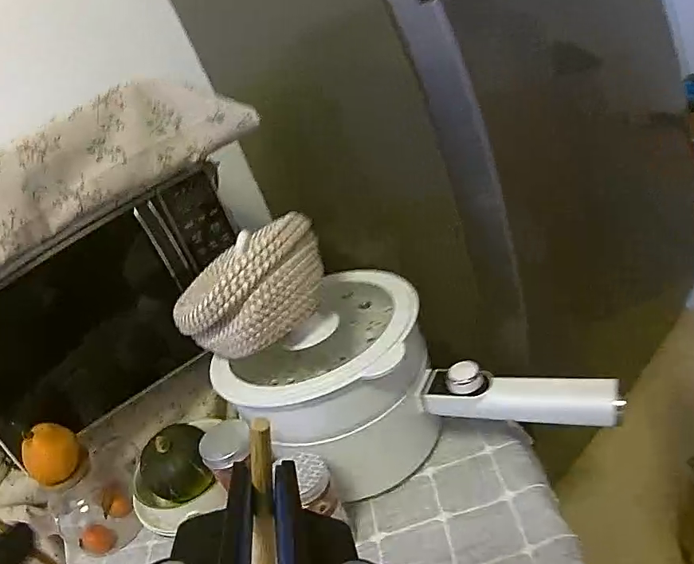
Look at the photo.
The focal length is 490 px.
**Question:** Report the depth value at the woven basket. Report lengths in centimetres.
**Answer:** 45.6 centimetres

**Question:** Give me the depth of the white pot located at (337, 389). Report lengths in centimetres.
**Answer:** 42.6 centimetres

